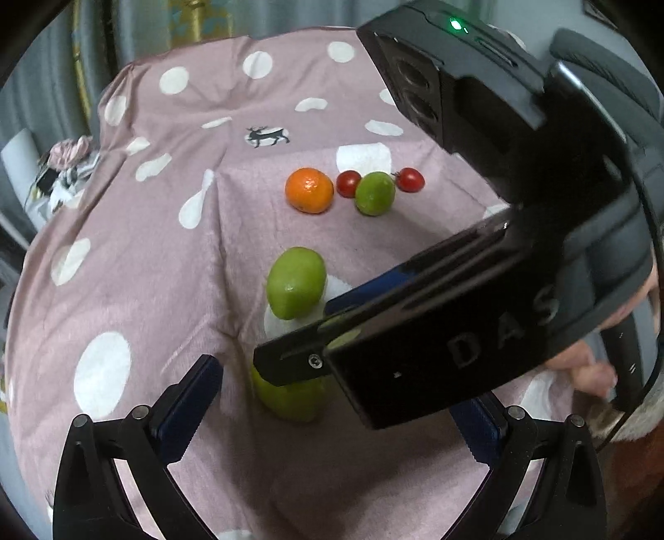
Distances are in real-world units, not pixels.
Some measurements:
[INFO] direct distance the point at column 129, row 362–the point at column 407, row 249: 222 mm
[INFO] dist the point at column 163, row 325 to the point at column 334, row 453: 128 mm
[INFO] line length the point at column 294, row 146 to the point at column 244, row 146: 84 mm
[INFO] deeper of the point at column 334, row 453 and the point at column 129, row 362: The point at column 129, row 362
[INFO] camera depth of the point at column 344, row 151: 249 mm
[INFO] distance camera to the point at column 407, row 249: 199 mm
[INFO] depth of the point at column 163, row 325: 141 mm
